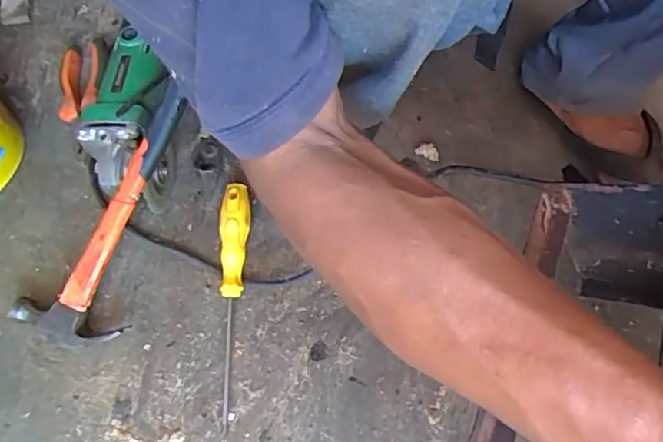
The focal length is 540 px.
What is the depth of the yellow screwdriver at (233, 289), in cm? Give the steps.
Edge pixels: (226, 185), (226, 436)
Actual size across the line of sight ≈ 22.5 cm
Size in pixels = 436 − 185 = 251 px
Depth = focal length × actual size / size in pixels = 540 × 22.5 / 251 = 48.4 cm
